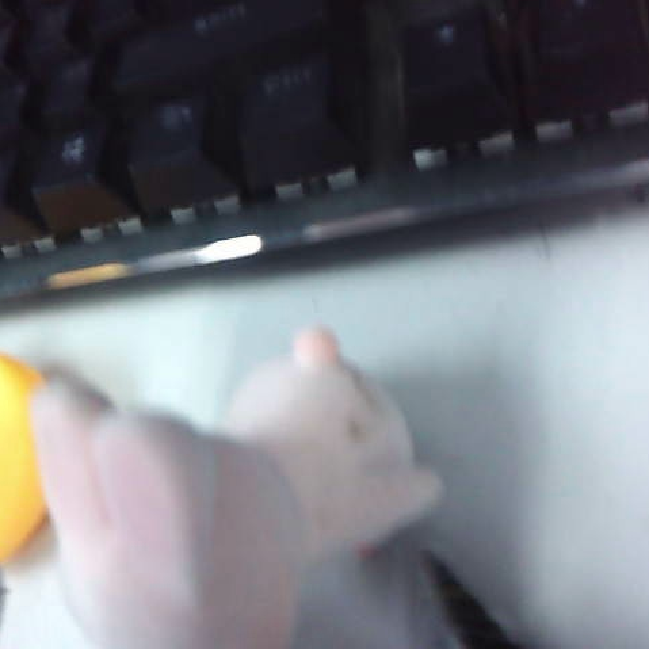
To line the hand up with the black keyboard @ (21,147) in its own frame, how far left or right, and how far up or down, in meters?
left: 0.046 meters; up: 0.043 meters
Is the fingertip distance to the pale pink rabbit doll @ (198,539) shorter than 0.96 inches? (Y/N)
N
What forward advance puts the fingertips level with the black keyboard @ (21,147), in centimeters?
approximately 7.3 centimeters
